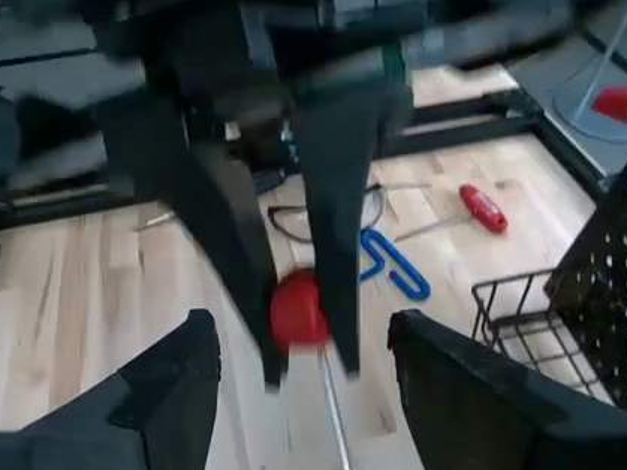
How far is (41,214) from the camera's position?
0.57 metres

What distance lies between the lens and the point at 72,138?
0.14 metres

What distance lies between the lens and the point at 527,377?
0.07 m

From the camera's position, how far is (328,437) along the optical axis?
41.4 cm

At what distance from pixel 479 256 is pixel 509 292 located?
0.172 feet

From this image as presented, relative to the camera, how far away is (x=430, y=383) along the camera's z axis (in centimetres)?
8.6

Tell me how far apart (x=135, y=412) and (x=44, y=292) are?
52.9 centimetres

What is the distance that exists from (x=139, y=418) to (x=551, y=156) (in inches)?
27.60

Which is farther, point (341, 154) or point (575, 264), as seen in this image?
point (575, 264)

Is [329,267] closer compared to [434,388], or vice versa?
[434,388]

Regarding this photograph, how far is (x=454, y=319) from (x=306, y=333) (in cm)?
39.5

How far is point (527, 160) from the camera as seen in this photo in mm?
660

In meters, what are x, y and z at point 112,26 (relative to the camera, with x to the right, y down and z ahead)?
(-0.050, -0.052, 0.115)

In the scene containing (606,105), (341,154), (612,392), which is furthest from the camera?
(612,392)

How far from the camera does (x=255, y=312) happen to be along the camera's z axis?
0.14 m

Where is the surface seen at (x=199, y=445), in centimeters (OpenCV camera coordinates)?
(-2.0, 3.8, 8.3)

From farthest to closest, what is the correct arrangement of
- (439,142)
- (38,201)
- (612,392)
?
(439,142)
(38,201)
(612,392)

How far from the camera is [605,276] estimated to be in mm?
412

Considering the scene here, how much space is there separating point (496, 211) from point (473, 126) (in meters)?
0.17

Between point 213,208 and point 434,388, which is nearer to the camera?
point 434,388

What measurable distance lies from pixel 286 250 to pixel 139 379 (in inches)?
19.08

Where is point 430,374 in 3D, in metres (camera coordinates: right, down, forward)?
(0.020, 0.024, 0.086)

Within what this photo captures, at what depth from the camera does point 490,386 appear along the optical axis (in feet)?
0.23
